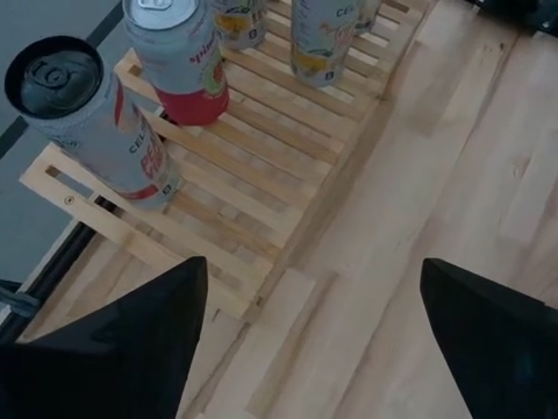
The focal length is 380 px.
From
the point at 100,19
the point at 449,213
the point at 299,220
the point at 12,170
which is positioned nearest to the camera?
the point at 299,220

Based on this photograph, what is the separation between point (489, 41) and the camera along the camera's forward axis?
1.986 feet

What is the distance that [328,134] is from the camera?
36.9 centimetres

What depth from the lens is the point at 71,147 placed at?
0.232 m

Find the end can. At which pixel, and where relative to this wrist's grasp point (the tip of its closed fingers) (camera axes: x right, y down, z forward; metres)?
(87,116), offset (-0.121, -0.073, 0.106)

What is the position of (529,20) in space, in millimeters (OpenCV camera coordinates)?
(406, -306, 597)

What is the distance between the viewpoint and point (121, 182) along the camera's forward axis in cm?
28.6

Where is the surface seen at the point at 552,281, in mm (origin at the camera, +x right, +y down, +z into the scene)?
(362, 95, 484)

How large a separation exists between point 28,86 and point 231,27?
214 millimetres

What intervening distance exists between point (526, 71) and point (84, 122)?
0.647 metres

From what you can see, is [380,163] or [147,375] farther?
[380,163]

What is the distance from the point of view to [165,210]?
35.1cm

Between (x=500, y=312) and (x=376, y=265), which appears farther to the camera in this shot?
(x=376, y=265)

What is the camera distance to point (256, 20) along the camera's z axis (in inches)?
14.62

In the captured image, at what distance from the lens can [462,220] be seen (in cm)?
51.2

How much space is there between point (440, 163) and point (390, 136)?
8.1 centimetres

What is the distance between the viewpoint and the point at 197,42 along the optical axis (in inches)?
10.98

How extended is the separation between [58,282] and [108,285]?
0.066m
